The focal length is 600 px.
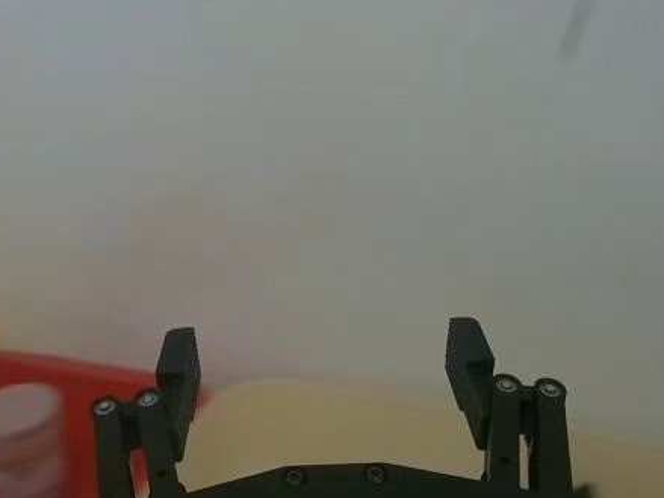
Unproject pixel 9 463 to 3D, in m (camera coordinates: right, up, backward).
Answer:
(-0.189, -0.126, -0.343)

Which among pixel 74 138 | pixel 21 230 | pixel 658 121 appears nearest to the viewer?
pixel 658 121

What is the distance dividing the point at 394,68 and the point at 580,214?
145 mm

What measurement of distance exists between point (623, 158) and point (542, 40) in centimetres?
8.3

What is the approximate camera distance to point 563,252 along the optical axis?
0.384 metres

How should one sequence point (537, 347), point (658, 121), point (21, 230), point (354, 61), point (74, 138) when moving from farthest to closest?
1. point (21, 230)
2. point (74, 138)
3. point (537, 347)
4. point (354, 61)
5. point (658, 121)

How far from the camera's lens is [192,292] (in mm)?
482

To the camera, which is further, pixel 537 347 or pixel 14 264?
pixel 14 264

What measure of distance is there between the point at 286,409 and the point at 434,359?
11.4 cm

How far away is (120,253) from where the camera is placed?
486 mm

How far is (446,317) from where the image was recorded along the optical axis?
42.9 cm

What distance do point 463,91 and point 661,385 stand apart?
0.230 m

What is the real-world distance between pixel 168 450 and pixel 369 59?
291 millimetres

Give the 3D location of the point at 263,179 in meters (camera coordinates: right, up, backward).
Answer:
(-0.050, 0.051, -0.428)

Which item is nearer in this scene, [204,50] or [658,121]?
[658,121]

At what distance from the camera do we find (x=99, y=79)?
43.3 cm

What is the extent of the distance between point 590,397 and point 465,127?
0.205 meters

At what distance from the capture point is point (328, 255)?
0.437m

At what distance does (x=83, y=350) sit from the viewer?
52.8 centimetres

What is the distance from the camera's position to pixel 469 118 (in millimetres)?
366

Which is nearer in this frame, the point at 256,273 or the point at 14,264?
the point at 256,273

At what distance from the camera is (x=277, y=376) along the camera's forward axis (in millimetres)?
487

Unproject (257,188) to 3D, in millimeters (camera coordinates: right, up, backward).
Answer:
(-55, 44, -433)
